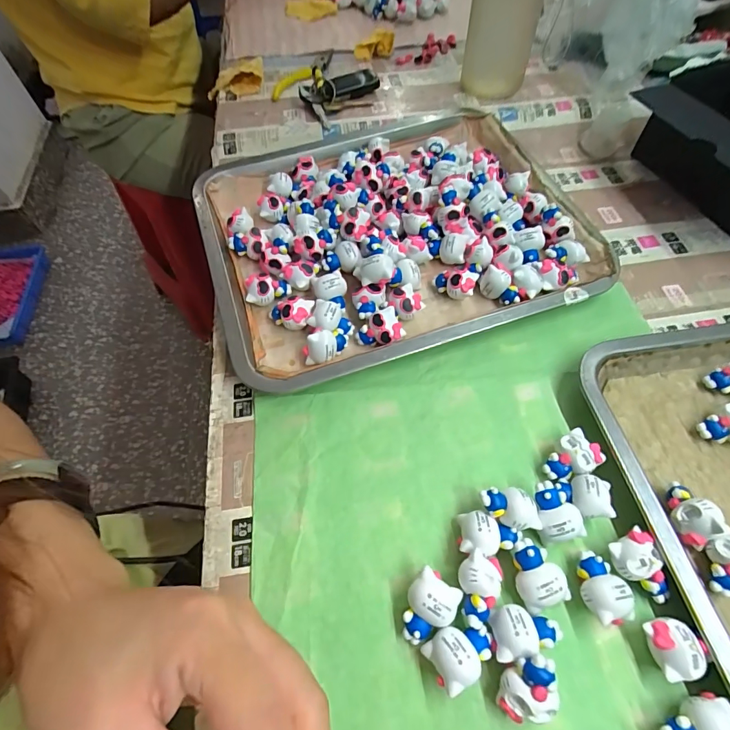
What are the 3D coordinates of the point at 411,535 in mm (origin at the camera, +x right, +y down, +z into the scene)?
(27, 101, 250)

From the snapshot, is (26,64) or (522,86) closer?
(522,86)

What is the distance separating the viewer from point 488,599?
215 mm

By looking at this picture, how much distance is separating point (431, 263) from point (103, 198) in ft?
6.080

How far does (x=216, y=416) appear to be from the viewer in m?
0.295

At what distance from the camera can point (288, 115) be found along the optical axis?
17.96 inches

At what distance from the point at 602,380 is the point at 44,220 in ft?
6.698

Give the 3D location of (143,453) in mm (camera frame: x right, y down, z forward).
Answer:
(-581, 231, 1105)

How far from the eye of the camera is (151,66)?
28.46 inches

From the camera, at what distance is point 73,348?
130.3cm

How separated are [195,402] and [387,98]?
36.49 inches

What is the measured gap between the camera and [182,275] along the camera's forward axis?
3.923 ft

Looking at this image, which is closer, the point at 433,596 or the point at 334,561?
the point at 433,596

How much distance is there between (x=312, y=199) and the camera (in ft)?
1.221

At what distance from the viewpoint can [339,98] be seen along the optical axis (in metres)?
0.464

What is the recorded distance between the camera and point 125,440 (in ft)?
3.662

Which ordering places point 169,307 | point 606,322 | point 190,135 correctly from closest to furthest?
point 606,322 < point 190,135 < point 169,307

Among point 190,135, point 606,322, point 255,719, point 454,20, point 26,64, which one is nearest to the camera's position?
point 255,719

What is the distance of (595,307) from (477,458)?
0.167 metres

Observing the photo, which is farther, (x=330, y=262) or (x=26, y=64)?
(x=26, y=64)

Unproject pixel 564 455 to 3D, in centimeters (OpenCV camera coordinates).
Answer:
(12.2, 5.6, 25.9)

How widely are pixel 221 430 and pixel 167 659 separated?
17.0 cm

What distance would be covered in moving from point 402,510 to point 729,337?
0.262 meters
